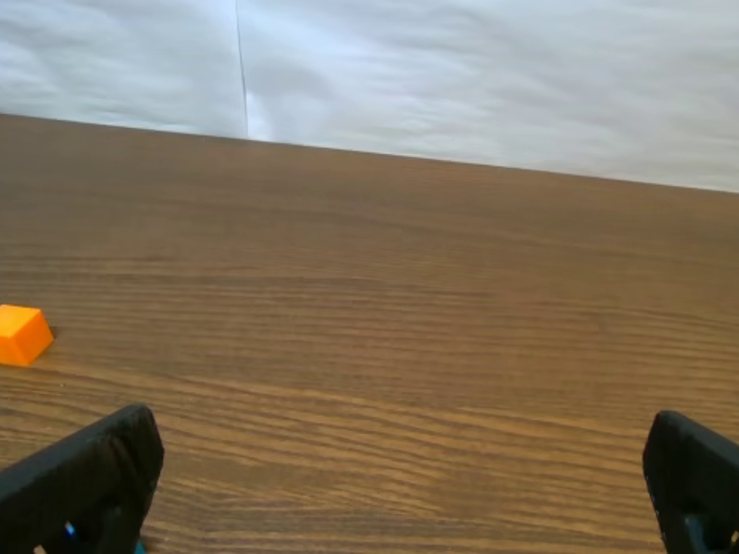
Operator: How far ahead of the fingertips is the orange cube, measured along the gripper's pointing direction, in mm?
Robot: 172 mm
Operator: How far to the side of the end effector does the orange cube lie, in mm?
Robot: left 237 mm
